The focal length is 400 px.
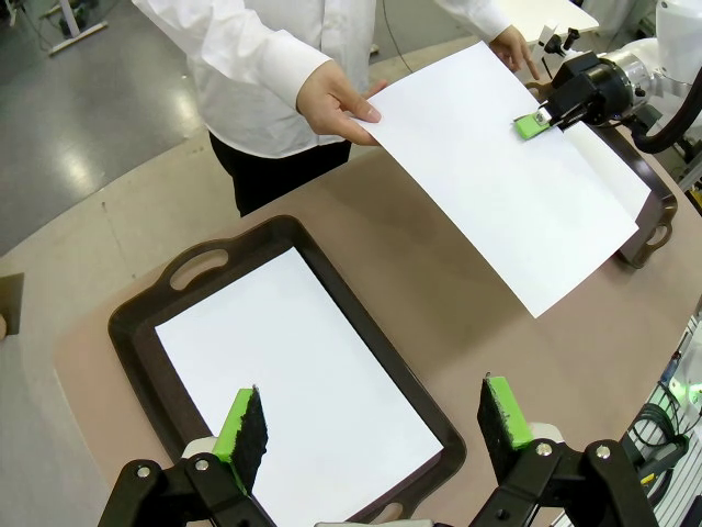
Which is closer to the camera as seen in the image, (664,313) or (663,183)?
(664,313)

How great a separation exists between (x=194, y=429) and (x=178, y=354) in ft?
0.313

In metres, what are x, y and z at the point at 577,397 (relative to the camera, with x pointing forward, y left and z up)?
(0.476, -0.324, -0.184)

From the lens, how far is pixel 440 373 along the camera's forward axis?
47.6cm

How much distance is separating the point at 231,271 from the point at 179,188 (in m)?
1.227

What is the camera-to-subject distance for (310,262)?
511 mm

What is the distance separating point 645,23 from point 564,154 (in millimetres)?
4235

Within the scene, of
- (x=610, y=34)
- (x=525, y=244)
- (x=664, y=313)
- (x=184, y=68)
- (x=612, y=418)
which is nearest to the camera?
(x=525, y=244)

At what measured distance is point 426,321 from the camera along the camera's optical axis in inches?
19.79

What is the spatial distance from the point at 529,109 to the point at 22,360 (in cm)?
181.0

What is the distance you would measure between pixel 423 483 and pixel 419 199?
392mm

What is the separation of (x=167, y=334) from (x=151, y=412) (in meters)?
0.102

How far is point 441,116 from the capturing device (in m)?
0.413

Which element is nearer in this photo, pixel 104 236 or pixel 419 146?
pixel 419 146

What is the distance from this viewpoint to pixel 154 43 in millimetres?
1928

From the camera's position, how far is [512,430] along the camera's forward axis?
10.3 cm

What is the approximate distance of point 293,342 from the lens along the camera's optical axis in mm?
472

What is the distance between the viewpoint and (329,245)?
53.4 cm

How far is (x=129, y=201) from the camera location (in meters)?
1.496

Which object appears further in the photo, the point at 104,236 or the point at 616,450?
the point at 104,236

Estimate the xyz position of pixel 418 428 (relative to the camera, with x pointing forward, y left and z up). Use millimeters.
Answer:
(442, -83, -192)

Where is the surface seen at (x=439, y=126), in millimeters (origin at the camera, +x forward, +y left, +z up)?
(412, -100, 156)

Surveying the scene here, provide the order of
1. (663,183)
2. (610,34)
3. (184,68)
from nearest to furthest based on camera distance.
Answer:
(663,183), (184,68), (610,34)
